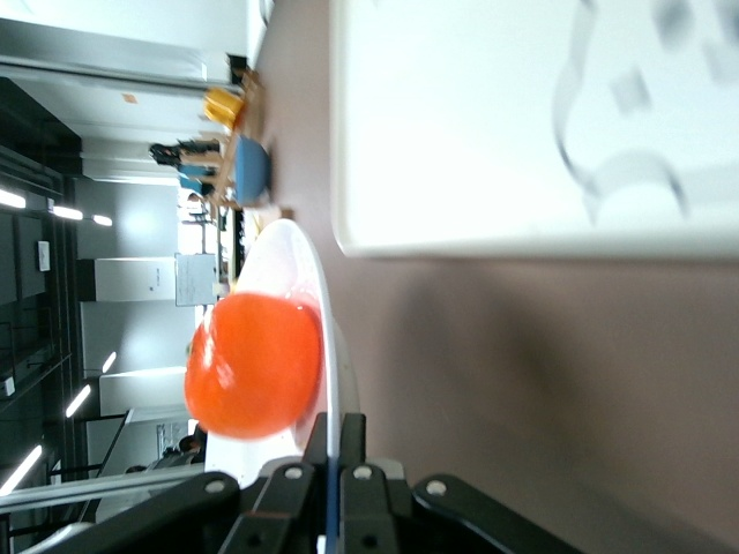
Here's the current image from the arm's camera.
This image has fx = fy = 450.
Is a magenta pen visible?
no

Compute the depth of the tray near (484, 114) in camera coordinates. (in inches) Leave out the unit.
7.7

